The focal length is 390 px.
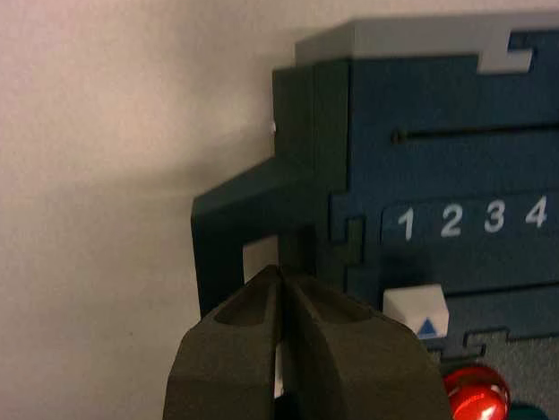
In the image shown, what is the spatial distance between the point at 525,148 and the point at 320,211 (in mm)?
63

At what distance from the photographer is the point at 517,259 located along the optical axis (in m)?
0.132

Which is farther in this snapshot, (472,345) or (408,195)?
(472,345)

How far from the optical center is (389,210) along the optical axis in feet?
0.382

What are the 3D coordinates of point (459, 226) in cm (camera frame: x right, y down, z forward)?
(5.5, 0.5, 12.3)

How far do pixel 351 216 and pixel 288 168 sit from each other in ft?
0.079

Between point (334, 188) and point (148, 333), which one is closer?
point (334, 188)

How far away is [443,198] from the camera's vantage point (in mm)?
119

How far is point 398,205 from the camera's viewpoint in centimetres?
11.6

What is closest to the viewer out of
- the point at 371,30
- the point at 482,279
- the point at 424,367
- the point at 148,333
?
the point at 424,367

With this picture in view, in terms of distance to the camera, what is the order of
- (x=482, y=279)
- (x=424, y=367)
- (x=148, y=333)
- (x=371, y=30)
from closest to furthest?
(x=424, y=367), (x=371, y=30), (x=482, y=279), (x=148, y=333)

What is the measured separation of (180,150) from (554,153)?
127mm

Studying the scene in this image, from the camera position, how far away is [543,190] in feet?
0.407

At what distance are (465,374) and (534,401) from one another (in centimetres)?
3.8

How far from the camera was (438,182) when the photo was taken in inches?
4.58

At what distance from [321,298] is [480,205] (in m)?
0.063

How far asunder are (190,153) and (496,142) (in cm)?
10.7

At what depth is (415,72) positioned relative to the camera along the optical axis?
104 mm

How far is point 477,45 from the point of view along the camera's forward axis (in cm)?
10.4

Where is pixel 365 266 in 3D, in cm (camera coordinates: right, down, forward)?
(2.6, 1.8, 12.2)

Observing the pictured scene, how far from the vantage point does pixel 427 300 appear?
12.2cm

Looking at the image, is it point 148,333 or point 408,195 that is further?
point 148,333

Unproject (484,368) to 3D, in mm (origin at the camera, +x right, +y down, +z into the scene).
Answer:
(75, 58, 147)
